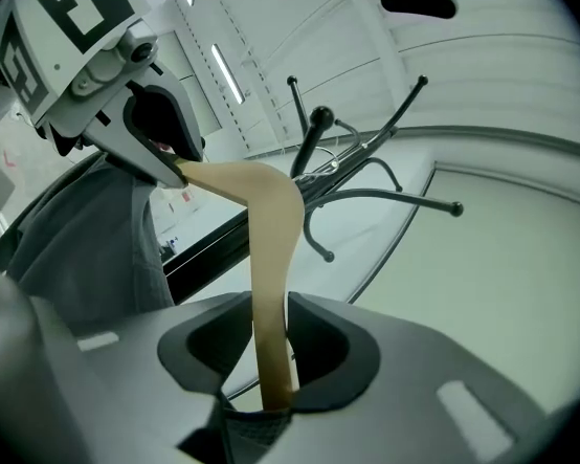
depth from camera for the spot at pixel (394, 226)
(in millimeters)
592 mm.
What's the depth to the spot at pixel (269, 206)? (in millimeters)
122 mm.
How far away does the spot at pixel (400, 195) sit from the point where this was shot? (in millimeters)
200 mm.
How long would a straight line from the spot at pixel (400, 195) to the spot at pixel (394, 226) be? (in millimeters)
477 mm.
The spot at pixel (286, 128) nearer to the lens than the spot at pixel (361, 281)? (Y/N)
N.
Compute the depth of the spot at pixel (240, 135) in camera coordinates. (in millimeters)
3331 mm.
In three-dimensional space, how far apart are the spot at pixel (240, 135) and the spot at pixel (286, 128)? (in millimeters)
1797 mm.
